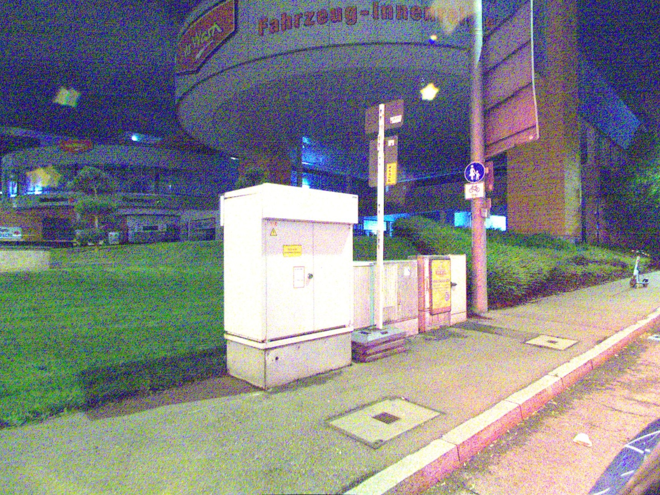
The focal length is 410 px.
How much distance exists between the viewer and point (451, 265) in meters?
7.11

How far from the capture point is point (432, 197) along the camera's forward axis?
1838 inches

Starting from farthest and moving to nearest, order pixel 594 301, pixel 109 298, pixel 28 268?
pixel 594 301, pixel 28 268, pixel 109 298

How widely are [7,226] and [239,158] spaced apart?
32.4 metres

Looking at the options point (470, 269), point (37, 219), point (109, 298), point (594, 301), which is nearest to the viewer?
point (109, 298)

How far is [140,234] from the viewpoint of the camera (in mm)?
64193

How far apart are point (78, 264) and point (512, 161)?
83.5 ft

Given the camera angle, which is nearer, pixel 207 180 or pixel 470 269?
pixel 470 269

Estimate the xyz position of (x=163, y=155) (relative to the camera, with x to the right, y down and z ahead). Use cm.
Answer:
(-2014, -1069, 4849)

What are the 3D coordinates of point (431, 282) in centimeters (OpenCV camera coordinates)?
(162, 54, 668)

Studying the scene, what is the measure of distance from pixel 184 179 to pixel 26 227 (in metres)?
21.7

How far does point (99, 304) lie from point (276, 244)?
3235 mm

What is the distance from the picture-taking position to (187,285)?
24.4 feet

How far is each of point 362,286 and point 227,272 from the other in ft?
6.30

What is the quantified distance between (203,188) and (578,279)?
4507cm

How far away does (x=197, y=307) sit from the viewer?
6.23 m

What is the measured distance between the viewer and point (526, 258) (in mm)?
10845

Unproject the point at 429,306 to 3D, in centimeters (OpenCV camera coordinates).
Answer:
(156, 90, 658)

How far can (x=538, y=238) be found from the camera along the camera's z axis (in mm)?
21208

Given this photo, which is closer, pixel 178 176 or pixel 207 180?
pixel 207 180

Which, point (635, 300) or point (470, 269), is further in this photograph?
point (635, 300)

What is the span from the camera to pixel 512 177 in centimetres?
2659

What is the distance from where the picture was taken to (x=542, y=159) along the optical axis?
25.4 metres
